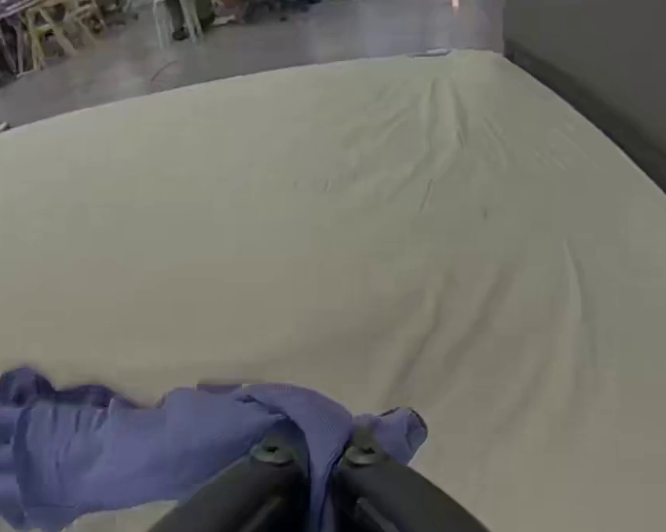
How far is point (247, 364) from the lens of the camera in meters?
0.440

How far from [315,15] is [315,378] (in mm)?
4010

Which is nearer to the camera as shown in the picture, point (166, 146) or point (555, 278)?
point (555, 278)

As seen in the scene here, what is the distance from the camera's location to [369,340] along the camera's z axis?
450 mm

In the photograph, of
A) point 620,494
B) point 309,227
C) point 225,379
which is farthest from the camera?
point 309,227

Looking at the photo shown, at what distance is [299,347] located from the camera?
451 mm

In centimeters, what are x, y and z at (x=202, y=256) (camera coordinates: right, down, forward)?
(-17.1, -1.1, 56.7)

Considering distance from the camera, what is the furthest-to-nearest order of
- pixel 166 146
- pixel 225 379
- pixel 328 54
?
pixel 328 54, pixel 166 146, pixel 225 379

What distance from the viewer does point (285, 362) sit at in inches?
17.31

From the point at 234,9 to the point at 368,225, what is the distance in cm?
394.4

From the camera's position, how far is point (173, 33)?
11.466 feet

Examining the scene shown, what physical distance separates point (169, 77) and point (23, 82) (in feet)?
7.102

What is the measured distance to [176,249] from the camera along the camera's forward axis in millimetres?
583

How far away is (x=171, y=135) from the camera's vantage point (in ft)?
2.807

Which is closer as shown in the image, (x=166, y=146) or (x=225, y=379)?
(x=225, y=379)

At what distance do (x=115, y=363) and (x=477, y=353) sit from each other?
0.383 m

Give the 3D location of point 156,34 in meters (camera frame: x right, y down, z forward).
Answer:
(-1.769, -2.305, 3.846)

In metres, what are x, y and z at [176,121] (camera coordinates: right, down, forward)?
(-0.346, -0.317, 0.909)

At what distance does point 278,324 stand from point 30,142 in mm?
960

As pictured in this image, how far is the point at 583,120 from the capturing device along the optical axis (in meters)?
0.742

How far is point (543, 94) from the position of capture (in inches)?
32.94

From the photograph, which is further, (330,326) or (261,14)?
(261,14)

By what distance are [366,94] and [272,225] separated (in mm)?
452
